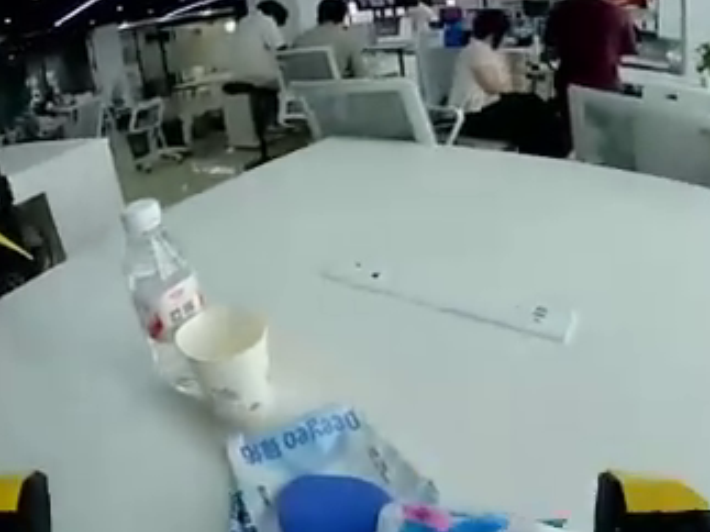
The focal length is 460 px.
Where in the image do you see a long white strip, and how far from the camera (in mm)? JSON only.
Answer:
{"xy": [449, 304], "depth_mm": 497}

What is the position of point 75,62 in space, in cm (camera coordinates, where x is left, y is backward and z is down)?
(349.7, -472.4, -264.4)

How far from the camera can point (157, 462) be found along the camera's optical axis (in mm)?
328

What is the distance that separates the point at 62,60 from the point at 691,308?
256.35 inches

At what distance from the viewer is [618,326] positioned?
1.409 feet

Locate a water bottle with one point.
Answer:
(157, 300)

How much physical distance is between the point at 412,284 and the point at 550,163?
22.27 inches

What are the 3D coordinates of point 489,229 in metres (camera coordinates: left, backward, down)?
(-0.195, -0.654, -0.053)

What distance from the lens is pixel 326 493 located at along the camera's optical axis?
0.278 metres

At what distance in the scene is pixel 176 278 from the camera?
359mm

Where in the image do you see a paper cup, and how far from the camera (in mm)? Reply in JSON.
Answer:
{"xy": [227, 361], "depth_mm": 321}

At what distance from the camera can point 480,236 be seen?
636mm

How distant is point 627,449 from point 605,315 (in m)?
0.183

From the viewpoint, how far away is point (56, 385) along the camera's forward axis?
0.413 metres

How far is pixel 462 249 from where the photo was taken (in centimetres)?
60.6

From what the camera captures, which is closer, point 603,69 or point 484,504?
point 484,504

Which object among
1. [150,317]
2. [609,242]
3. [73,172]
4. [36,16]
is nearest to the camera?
[150,317]

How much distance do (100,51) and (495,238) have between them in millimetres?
5932

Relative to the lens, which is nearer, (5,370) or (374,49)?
(5,370)

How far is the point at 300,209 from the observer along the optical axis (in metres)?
0.786
